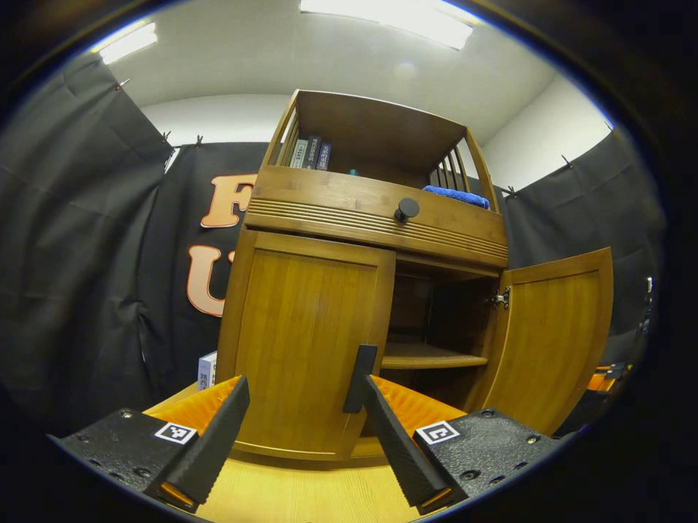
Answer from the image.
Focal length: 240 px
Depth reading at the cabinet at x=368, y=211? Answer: 0.413 metres
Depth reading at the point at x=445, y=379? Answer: 0.533 metres
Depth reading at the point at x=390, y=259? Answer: 0.401 metres
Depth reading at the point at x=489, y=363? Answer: 0.386 metres
